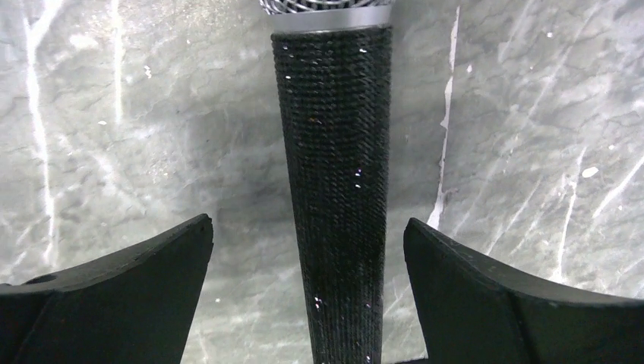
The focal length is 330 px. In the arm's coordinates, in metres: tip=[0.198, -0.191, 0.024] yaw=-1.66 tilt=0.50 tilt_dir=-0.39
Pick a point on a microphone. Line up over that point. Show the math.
Microphone: pixel (332, 36)
Where the gripper would land: (307, 222)
Offset right in the picture ≈ 0.004 m
Offset up in the picture ≈ 0.078 m
Picture right, in the arm's axes = (cos(yaw), sin(yaw)) = (cos(-1.66), sin(-1.66)) = (-0.089, -0.996)
Picture up, in the arm's axes = (-sin(yaw), cos(yaw)) = (0.996, -0.089)
Move = offset right × picture right + offset up × picture up = 0.004 × (-0.089, -0.996) + 0.078 × (0.996, -0.089) = (0.077, -0.011) m
Goal = tip + move = (0.198, -0.191) + (0.077, -0.011) = (0.275, -0.202) m
Distance to move = √(0.077² + (-0.011)²) = 0.078 m
Lined up before moving (within 0.02 m)? 0.078 ≥ 0.02, so no
